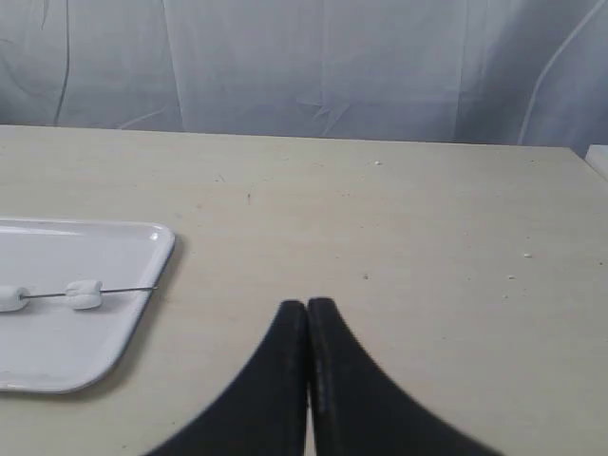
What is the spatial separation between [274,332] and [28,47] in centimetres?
89.6

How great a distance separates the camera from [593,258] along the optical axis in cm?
44.5

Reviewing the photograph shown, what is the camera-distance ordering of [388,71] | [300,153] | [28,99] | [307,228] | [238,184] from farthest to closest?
1. [28,99]
2. [388,71]
3. [300,153]
4. [238,184]
5. [307,228]

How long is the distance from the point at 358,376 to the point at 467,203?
484mm

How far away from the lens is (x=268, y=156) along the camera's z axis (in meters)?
0.624

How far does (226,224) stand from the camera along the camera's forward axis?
481 mm

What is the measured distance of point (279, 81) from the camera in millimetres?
777

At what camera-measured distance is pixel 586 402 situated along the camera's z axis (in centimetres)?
31.0

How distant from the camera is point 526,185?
57.1cm

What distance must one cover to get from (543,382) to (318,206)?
0.270 metres

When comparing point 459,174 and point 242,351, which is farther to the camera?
point 459,174

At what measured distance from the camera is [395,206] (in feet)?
1.701

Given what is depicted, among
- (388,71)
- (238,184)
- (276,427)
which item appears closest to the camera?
(276,427)

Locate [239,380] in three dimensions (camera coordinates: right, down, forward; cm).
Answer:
(-1.1, 2.9, 8.1)

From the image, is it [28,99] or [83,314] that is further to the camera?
[28,99]

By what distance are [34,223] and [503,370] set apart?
1.423 ft

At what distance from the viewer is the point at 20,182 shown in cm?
54.6

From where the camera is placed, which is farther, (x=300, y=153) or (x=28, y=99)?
(x=28, y=99)

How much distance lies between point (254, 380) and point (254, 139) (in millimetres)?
610

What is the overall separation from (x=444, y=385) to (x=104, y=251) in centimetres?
31.1

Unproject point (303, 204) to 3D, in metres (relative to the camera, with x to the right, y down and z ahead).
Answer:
(0.001, -0.004, 0.517)

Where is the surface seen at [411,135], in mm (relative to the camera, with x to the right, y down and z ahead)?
(188, -126, 807)

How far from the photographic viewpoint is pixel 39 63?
81.7 centimetres
